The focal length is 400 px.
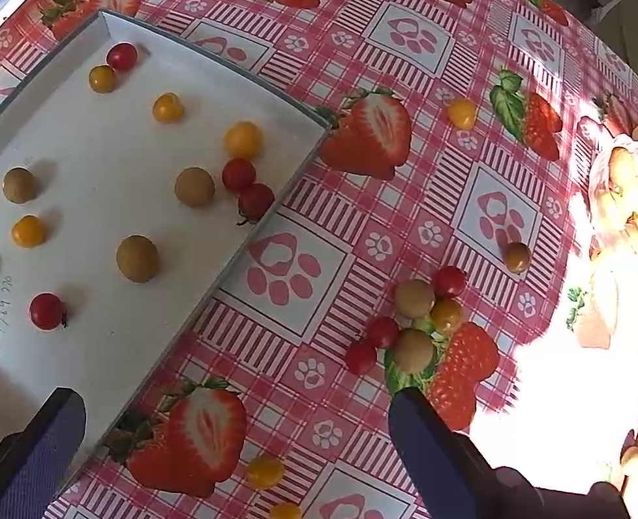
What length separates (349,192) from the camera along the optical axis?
0.268 meters

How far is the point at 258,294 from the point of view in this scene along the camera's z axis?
0.242 metres

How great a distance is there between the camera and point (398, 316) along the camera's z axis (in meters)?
0.256

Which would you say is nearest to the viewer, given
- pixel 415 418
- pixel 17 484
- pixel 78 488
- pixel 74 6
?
pixel 17 484

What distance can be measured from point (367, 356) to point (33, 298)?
215mm

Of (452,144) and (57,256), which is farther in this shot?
(452,144)

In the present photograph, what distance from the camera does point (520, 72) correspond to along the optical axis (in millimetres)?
331

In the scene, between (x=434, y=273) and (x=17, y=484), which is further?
(x=434, y=273)

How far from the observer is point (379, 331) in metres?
0.236

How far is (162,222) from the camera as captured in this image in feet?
0.778

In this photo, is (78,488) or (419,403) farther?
(78,488)

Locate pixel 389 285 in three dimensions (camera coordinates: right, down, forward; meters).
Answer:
(0.046, 0.016, 0.260)

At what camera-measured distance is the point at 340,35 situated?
300 mm

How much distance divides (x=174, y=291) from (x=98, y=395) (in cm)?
8.2

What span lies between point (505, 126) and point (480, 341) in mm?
183

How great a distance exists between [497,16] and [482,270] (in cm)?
29.0

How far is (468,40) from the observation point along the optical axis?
0.328 metres

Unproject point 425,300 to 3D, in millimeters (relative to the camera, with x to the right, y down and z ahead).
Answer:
(65, 24, 239)

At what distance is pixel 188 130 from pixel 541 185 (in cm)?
28.6

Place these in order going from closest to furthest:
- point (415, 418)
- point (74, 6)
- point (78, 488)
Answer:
point (415, 418) < point (78, 488) < point (74, 6)

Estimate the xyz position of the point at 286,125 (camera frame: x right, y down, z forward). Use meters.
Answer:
(-0.020, -0.091, 0.261)

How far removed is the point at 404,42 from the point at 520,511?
0.341 metres

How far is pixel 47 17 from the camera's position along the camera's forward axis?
233 millimetres
